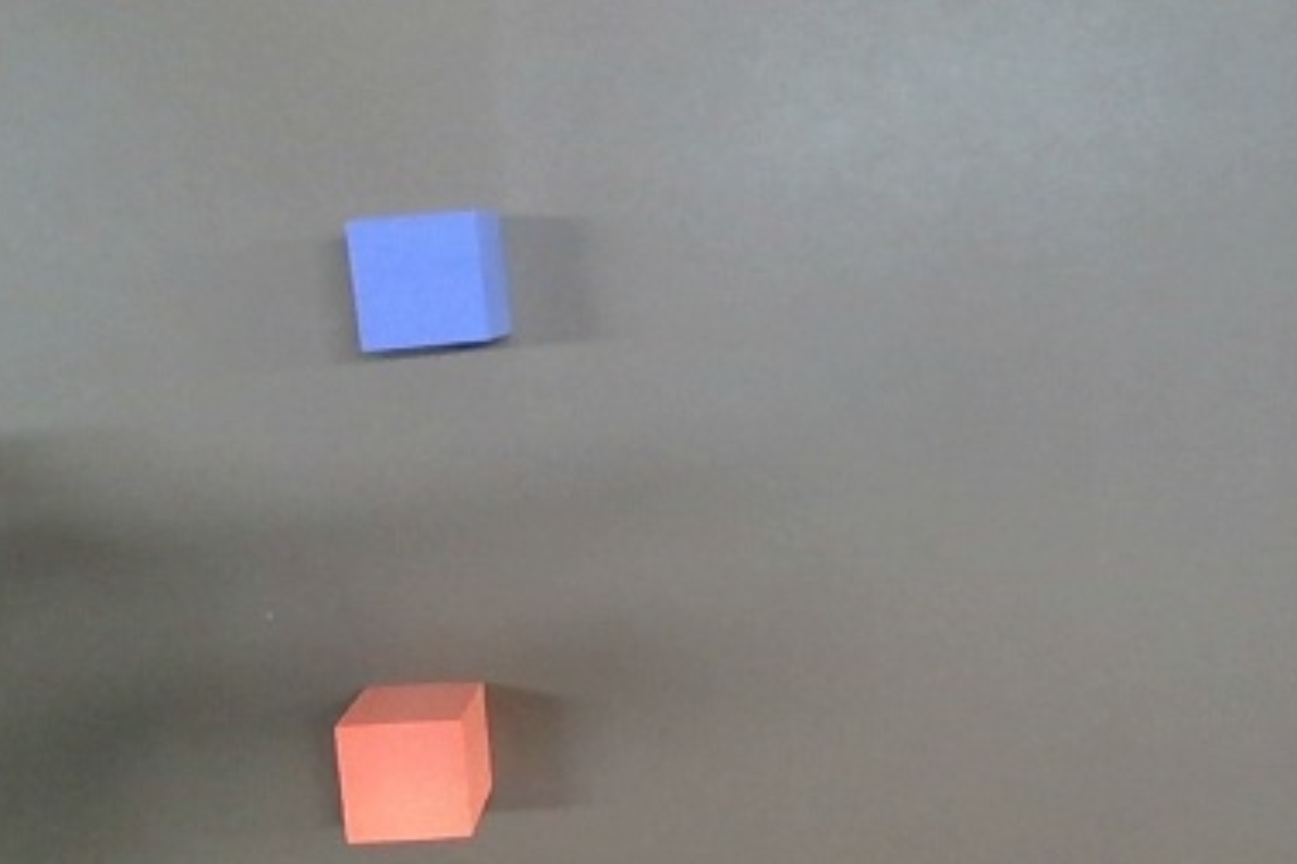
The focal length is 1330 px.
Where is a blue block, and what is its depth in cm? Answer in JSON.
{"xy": [424, 271], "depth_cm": 60.5}
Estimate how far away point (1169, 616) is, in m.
0.696
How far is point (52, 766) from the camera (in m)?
0.700
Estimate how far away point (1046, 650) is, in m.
0.698
